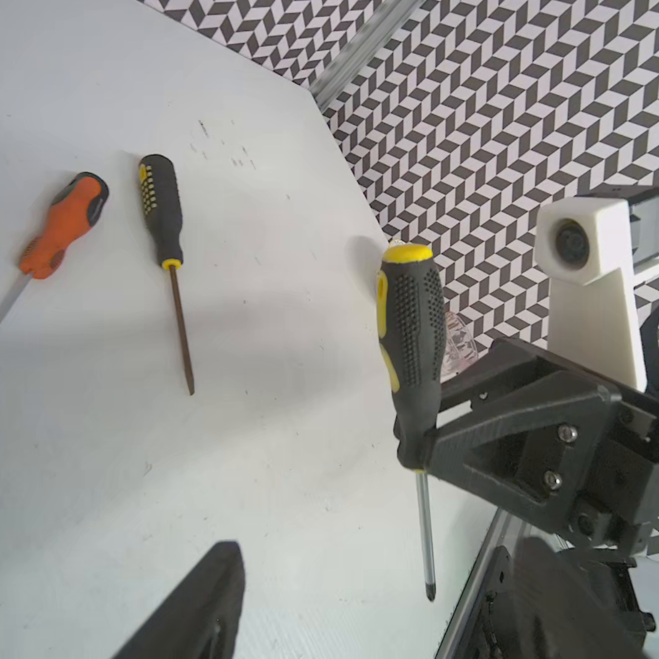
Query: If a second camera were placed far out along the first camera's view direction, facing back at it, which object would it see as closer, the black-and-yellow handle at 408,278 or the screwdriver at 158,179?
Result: the screwdriver
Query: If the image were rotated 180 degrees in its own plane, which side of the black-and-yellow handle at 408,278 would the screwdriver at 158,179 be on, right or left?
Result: right
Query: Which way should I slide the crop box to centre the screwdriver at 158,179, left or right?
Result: left
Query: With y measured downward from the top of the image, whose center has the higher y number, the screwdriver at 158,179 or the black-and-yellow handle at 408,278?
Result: the black-and-yellow handle
